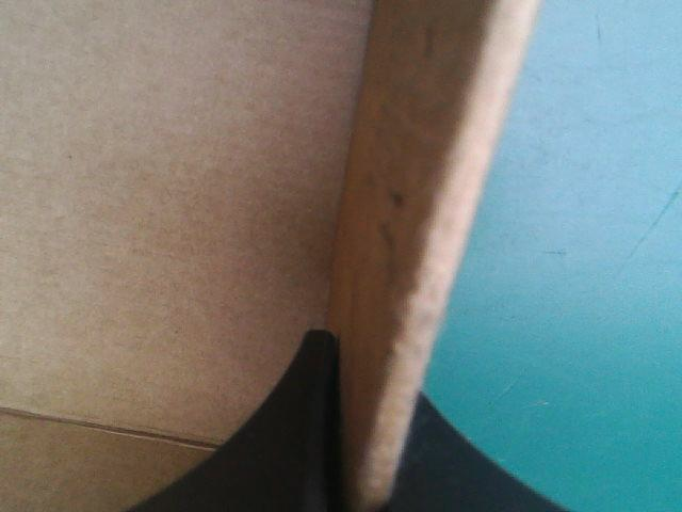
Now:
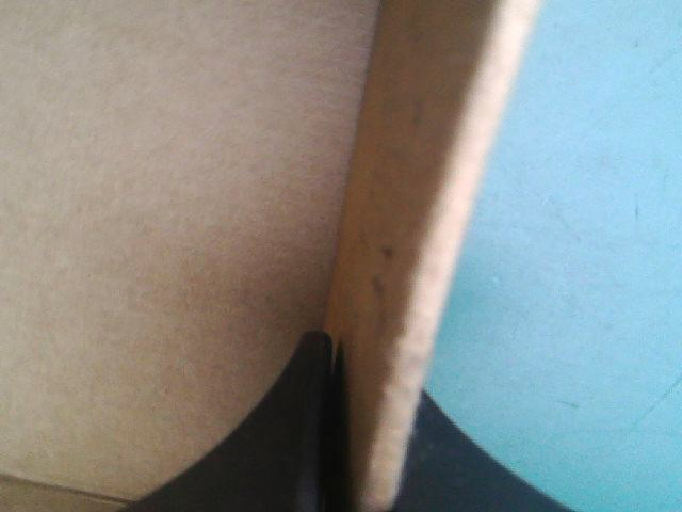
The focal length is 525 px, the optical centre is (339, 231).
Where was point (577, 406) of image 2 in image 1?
[564, 254]
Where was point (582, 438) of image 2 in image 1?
[574, 283]
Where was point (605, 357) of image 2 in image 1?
[588, 200]
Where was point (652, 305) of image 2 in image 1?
[631, 136]
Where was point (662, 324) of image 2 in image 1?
[644, 154]
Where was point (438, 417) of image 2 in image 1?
on the gripper
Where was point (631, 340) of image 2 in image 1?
[612, 177]
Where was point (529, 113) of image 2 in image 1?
out of view
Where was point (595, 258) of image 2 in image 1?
[564, 98]
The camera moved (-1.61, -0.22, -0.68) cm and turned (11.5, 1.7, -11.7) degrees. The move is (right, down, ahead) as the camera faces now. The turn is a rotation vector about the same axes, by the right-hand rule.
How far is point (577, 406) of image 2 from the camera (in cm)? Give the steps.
Match in image 1: (564, 254)
Lens distortion: small
With the camera's turn undone = (564, 254) rotated by (-11.5, -1.7, 11.7) degrees = (534, 406)
Parallax in x = 534 − 577 = -43 px
Pixels from centre = 534 − 339 = 195 px
Depth = (focal length × move right − pixels from centre × move ahead) ÷ parallax = (525 × (-1.61) − 195 × (-0.68)) ÷ (-43) = (-845.25 − (-132.6)) ÷ (-43) = -712.65 ÷ (-43) = 16.6 cm
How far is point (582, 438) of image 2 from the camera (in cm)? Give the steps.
Match in image 1: (574, 283)
Lens distortion: small
With the camera's turn undone = (574, 283) rotated by (-11.5, -1.7, 11.7) degrees = (540, 439)
Parallax in x = 540 − 582 = -42 px
Pixels from centre = 540 − 339 = 201 px
Depth = (focal length × move right − pixels from centre × move ahead) ÷ parallax = (525 × (-1.61) − 201 × (-0.68)) ÷ (-42) = (-845.25 − (-136.68)) ÷ (-42) = -708.57 ÷ (-42) = 16.9 cm
